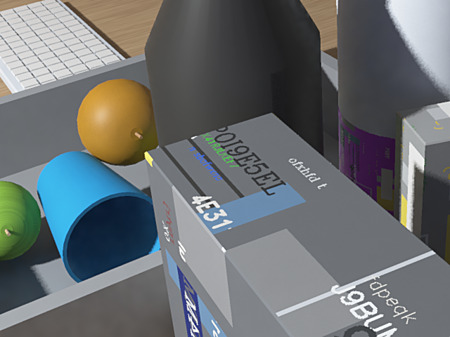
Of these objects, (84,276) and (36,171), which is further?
(36,171)

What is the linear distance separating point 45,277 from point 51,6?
55.0 centimetres

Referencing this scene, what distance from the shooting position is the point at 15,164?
761 millimetres

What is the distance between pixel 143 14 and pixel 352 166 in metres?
0.640

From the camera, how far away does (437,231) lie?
43.8 cm

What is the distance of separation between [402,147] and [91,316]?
0.216m

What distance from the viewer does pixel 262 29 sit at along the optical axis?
0.376 m

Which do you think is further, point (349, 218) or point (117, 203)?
point (117, 203)

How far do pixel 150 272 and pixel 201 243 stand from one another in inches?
8.32

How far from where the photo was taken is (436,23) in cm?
42.7

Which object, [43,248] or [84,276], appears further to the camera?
[43,248]

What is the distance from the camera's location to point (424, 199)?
0.424m

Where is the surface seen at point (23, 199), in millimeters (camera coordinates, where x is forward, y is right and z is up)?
(623, -152, -24)

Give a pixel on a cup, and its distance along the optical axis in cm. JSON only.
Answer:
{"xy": [104, 225], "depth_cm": 66.1}

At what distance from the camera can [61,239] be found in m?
0.578

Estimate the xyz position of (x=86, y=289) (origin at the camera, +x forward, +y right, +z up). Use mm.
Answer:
(504, -84, -74)

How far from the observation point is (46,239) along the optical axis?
0.674 meters

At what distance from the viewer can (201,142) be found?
0.354m
